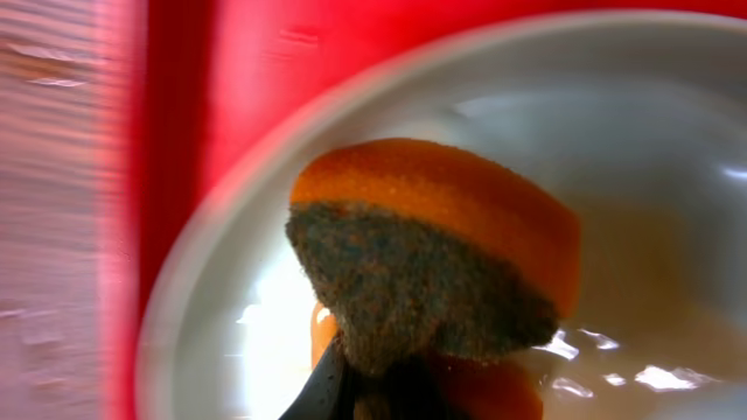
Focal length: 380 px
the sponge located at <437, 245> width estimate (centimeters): 7
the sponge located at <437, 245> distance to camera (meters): 0.08
